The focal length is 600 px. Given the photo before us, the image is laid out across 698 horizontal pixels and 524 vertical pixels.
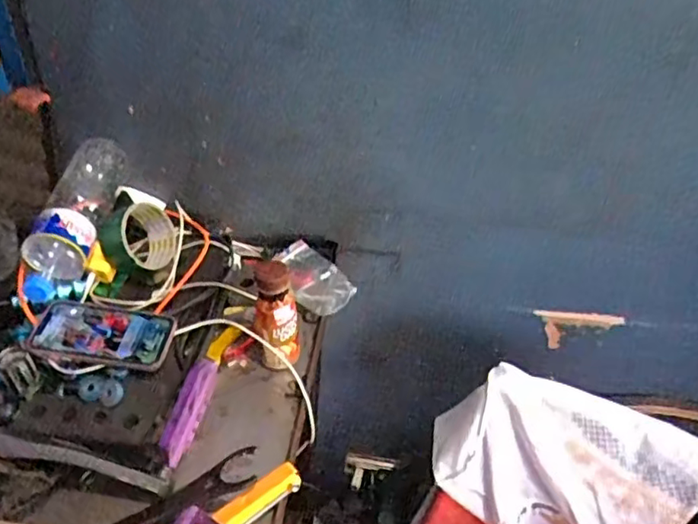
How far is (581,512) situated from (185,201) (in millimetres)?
713

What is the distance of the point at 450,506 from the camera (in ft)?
3.122

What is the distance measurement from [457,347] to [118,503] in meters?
0.658

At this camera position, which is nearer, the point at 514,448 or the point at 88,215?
the point at 88,215

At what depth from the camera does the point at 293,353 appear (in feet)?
2.457

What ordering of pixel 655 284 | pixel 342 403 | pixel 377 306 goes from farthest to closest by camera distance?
pixel 342 403, pixel 377 306, pixel 655 284

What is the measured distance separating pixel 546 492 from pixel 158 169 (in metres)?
0.714

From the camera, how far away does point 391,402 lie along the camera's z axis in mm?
1179

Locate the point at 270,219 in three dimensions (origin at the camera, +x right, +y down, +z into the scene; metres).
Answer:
(-0.120, -0.064, 0.911)

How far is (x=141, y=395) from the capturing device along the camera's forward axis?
2.059 feet

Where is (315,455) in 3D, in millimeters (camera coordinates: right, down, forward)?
(-70, 396, 1236)

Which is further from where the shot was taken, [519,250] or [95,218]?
[519,250]

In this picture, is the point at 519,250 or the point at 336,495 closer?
the point at 519,250

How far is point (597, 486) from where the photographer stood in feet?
2.671

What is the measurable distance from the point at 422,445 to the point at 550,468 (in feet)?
1.402

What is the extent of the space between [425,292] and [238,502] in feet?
1.689

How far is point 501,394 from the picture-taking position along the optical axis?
817mm

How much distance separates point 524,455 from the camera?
2.743 feet

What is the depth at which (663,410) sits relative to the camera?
1044mm

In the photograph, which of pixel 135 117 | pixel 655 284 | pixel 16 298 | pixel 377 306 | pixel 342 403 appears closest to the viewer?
pixel 16 298

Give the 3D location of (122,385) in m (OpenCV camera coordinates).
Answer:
(-0.242, 0.133, 0.632)

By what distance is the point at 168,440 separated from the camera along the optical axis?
0.570 meters

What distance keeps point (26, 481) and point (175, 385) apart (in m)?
0.171
